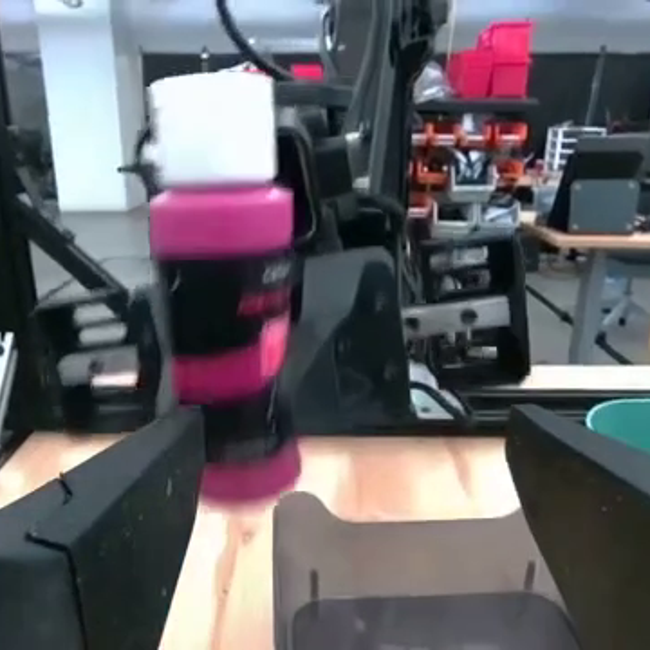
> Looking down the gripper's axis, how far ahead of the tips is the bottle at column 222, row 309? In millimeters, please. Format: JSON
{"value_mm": 31}
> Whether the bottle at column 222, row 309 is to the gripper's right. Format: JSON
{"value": false}
